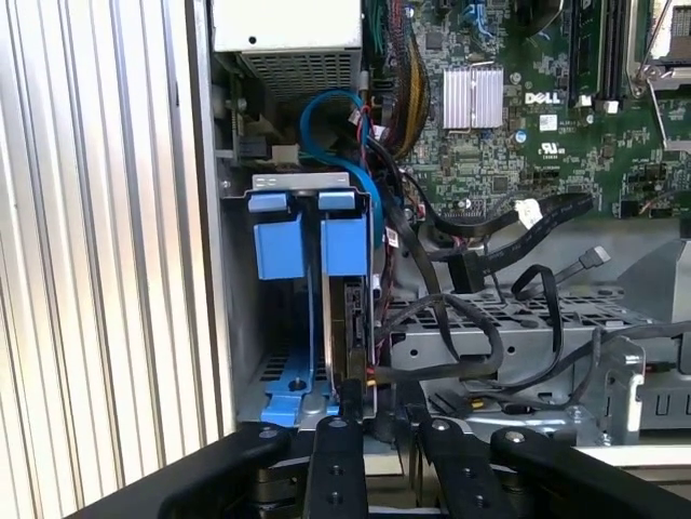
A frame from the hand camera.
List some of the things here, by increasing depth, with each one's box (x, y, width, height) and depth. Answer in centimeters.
1. black cable: [534, 320, 157, 65], 22.6 cm
2. black cable: [378, 183, 82, 178], 22.7 cm
3. black cable: [367, 136, 37, 62], 24.9 cm
4. black cable: [488, 265, 76, 125], 27.2 cm
5. black cable: [374, 244, 20, 78], 27.8 cm
6. silver heat sink: [443, 67, 61, 63], 31.0 cm
7. green motherboard: [406, 0, 285, 218], 32.2 cm

